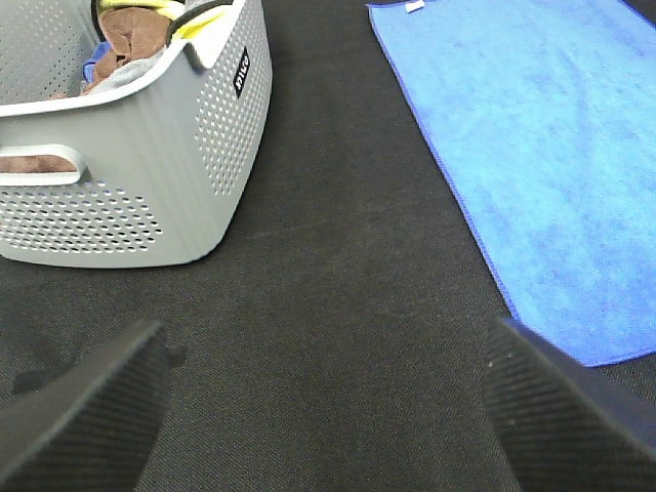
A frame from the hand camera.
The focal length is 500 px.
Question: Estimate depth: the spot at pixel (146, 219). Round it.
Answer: ~40 centimetres

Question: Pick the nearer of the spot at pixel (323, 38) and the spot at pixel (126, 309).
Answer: the spot at pixel (126, 309)

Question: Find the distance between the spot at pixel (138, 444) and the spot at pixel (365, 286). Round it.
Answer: ~33 centimetres

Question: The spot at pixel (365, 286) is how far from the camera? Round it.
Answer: ~43 centimetres

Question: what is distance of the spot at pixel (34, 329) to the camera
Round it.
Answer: ~43 centimetres

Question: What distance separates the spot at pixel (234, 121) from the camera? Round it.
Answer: ~46 centimetres

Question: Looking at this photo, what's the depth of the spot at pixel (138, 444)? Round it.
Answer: ~10 centimetres

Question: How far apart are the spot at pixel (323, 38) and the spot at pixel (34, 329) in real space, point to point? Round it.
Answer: ~50 centimetres

